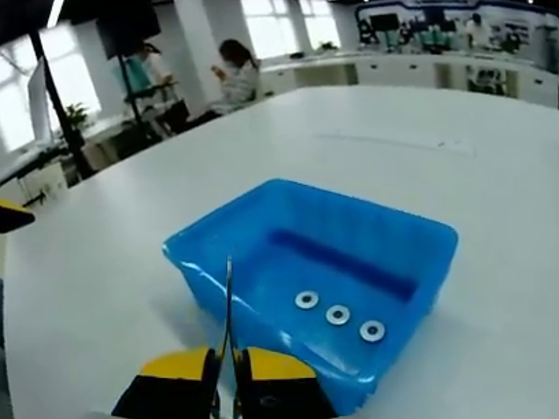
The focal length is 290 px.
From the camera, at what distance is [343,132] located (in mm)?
521

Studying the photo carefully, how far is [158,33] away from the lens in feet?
4.712

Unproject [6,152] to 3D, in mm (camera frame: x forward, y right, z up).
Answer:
(2528, -3606, 800)

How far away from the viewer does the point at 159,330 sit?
0.189 m

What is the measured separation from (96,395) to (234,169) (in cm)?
37.3

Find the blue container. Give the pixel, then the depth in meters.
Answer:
(406, 248), 0.180 meters

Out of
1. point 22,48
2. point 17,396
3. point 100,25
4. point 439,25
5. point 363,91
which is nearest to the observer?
point 17,396

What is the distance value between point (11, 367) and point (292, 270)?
269mm

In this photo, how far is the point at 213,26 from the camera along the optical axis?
10.876 feet

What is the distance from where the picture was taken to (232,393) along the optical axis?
0.470 ft

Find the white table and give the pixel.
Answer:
(550,214)

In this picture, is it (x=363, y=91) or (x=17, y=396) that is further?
(x=363, y=91)

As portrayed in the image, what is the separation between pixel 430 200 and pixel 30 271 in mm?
499

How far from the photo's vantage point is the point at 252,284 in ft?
0.713

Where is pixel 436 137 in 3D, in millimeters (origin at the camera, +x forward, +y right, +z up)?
(431, 272, 118)

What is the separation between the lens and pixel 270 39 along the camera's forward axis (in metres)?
4.927

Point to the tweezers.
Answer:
[228,311]

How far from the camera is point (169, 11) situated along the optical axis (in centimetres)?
370.3

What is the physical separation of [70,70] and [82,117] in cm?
151.6

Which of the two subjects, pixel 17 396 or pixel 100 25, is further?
pixel 100 25
